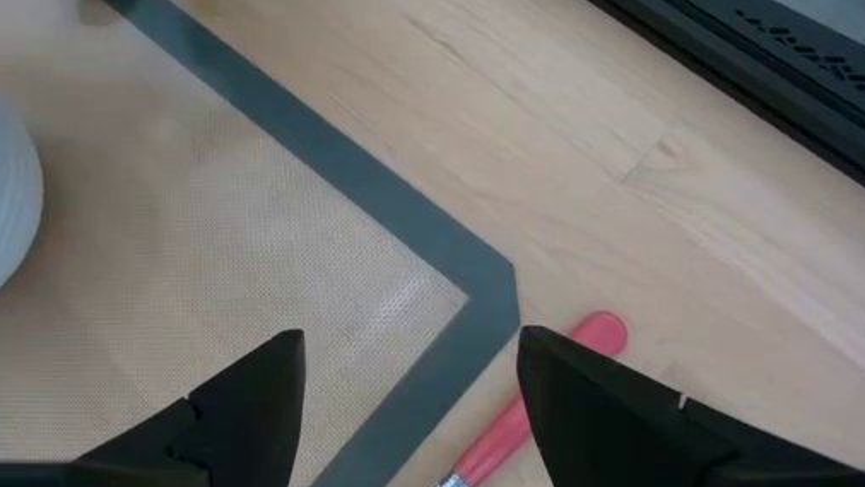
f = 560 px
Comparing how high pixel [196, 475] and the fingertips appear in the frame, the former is lower.
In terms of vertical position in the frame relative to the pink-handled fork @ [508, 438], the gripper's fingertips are further up.
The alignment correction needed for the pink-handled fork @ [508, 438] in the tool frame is 5.4 centimetres to the right and 10.0 centimetres down.
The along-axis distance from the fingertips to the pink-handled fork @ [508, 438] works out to 9.7 centimetres.
